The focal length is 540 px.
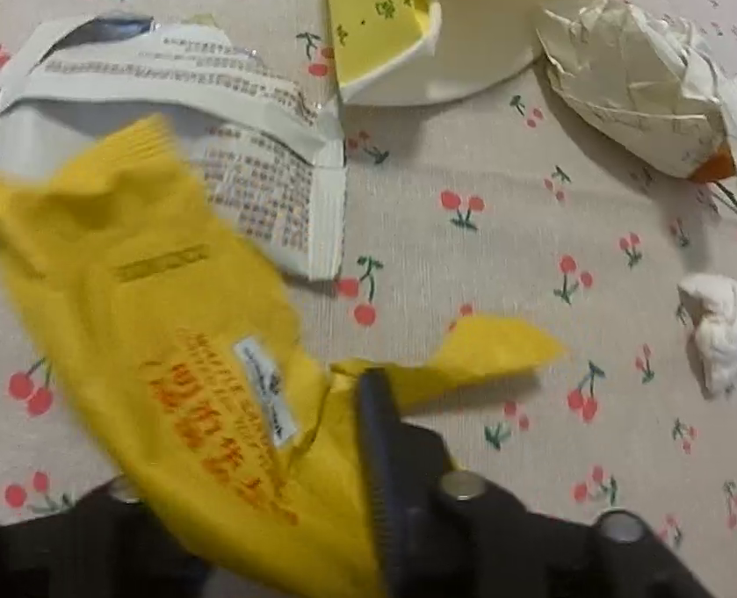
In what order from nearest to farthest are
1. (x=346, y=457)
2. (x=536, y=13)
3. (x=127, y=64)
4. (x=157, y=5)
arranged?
(x=346, y=457) < (x=127, y=64) < (x=157, y=5) < (x=536, y=13)

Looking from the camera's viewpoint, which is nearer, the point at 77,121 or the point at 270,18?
the point at 77,121

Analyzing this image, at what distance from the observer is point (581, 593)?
0.243 feet

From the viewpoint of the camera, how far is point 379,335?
14.0 cm

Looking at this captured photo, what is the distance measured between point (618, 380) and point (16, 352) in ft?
0.565

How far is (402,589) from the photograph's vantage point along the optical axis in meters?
0.074

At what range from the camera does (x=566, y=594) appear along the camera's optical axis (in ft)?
0.248

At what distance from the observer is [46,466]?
0.107m

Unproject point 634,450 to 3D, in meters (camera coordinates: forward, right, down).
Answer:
(0.154, 0.086, 0.049)

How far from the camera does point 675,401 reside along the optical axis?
0.163 meters

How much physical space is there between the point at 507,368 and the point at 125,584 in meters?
0.106

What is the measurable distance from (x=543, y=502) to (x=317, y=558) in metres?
0.080

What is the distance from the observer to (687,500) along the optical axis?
6.10 inches

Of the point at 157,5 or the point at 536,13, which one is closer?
the point at 157,5

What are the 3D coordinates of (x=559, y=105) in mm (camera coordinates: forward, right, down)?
(184, 73, -70)

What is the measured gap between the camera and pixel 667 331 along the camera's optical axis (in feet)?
0.555

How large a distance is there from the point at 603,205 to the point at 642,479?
0.305 ft

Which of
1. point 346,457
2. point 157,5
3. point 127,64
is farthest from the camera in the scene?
point 157,5

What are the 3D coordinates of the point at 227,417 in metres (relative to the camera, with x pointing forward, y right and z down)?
(0.095, -0.025, 0.022)

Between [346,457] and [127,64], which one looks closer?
[346,457]

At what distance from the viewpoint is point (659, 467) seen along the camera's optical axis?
0.508ft

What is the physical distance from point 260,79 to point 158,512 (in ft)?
0.362

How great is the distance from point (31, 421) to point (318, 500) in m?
0.073
